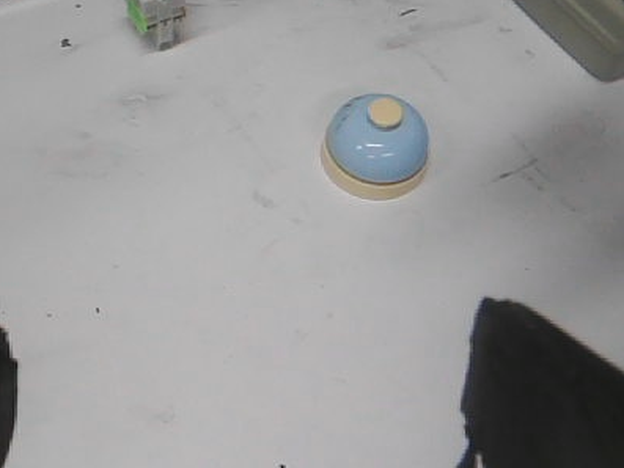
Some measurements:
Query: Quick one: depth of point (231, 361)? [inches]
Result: 15.2 inches
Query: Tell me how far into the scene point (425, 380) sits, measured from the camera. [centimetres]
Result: 39.6 centimetres
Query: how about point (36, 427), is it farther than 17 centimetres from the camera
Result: yes
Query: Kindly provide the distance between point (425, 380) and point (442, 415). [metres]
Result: 0.018 metres
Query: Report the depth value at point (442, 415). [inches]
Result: 15.3 inches
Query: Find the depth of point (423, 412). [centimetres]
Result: 38.7 centimetres
